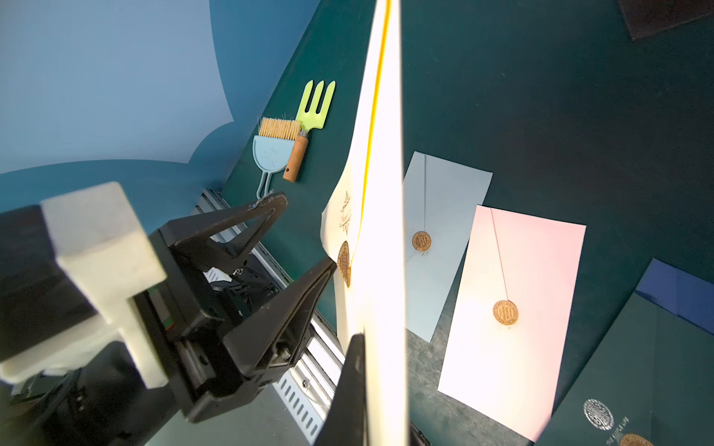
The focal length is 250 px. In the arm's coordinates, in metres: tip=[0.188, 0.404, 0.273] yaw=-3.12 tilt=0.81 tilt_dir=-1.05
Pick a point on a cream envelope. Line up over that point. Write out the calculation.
Cream envelope: pixel (507, 358)
Where the gripper would land: (449, 295)
Error right in the picture ≈ 0.057 m
Error up in the picture ≈ -0.061 m
Picture right, in the arm's axes = (cos(yaw), sin(yaw)) = (cos(-3.12), sin(-3.12)) = (-1.000, -0.022)
Picture up, in the arm's axes = (-sin(yaw), cos(yaw)) = (0.022, -1.000)
Move = error right × picture right + error up × picture up = 0.057 × (-1.000, -0.022) + (-0.061) × (0.022, -1.000) = (-0.058, 0.060) m
New position = tip + move = (0.188, 0.404) + (-0.058, 0.060) = (0.130, 0.464) m
Length of the move = √((-0.058)² + 0.060²) = 0.083 m
Already lined up (within 0.02 m)? 0.083 ≥ 0.02, so no
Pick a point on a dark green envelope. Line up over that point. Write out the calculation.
Dark green envelope: pixel (643, 387)
Where the gripper would land: (449, 295)
Error right in the picture ≈ 0.166 m
Error up in the picture ≈ -0.070 m
Picture right, in the arm's axes = (cos(yaw), sin(yaw)) = (cos(-3.12), sin(-3.12)) = (-1.000, -0.022)
Picture up, in the arm's axes = (-sin(yaw), cos(yaw)) = (0.022, -1.000)
Move = error right × picture right + error up × picture up = 0.166 × (-1.000, -0.022) + (-0.070) × (0.022, -1.000) = (-0.168, 0.066) m
New position = tip + move = (0.188, 0.404) + (-0.168, 0.066) = (0.020, 0.470) m
Length of the move = √((-0.168)² + 0.066²) = 0.180 m
Already lined up (within 0.02 m)? 0.180 ≥ 0.02, so no
